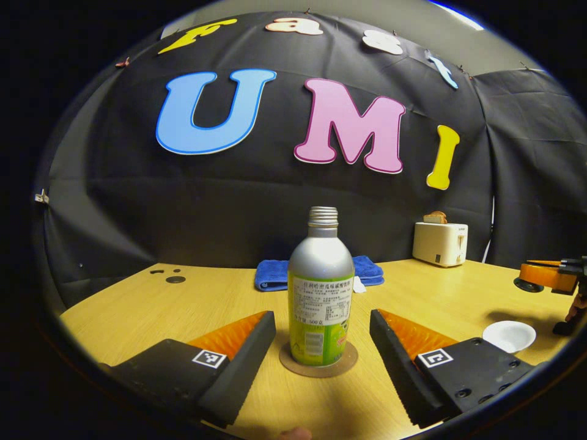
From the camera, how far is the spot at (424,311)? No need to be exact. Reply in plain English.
The depth is 26 cm.
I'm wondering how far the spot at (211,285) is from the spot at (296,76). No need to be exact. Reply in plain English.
Around 68 cm, point to point.
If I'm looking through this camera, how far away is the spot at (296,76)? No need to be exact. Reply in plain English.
Looks like 42 cm.
